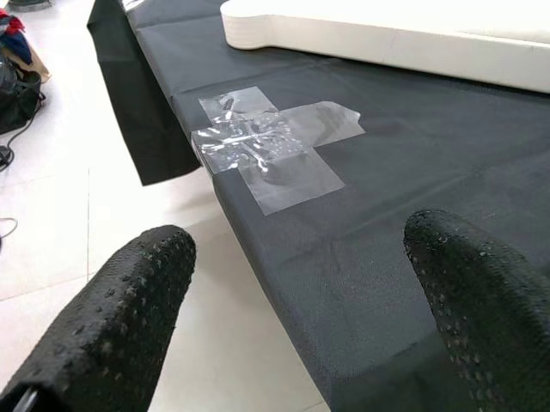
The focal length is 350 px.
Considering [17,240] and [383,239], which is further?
[17,240]

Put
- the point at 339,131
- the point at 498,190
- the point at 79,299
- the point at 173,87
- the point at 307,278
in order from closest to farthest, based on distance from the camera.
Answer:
the point at 79,299, the point at 307,278, the point at 498,190, the point at 339,131, the point at 173,87

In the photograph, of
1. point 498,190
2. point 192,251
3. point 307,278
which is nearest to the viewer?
point 192,251

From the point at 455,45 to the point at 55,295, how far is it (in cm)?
101.3

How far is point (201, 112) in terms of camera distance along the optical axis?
0.928 ft

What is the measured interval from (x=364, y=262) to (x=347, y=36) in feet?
0.812

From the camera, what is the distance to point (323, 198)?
0.675ft

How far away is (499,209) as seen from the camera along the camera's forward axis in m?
0.194

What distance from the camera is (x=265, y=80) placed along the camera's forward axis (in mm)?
321

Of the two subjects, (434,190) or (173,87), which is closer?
(434,190)

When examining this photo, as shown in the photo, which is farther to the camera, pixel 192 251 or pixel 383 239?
pixel 383 239

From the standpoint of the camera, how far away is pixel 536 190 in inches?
8.06

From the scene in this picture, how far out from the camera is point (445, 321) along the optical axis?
0.082 metres

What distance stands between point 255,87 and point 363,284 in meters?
0.212

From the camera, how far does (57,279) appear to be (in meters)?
0.938

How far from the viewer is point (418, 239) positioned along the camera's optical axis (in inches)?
3.73

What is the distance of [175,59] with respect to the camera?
0.359 m

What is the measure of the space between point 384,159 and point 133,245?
0.186m

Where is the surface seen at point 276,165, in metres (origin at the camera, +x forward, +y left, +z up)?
(0.230, 0.000, 0.026)

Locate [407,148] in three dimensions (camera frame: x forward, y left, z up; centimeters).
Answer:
(23.8, -8.9, 3.8)

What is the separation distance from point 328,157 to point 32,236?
112.3cm

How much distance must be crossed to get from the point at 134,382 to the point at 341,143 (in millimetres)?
208

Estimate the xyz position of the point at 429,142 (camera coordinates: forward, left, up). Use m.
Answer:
(0.242, -0.105, 0.042)
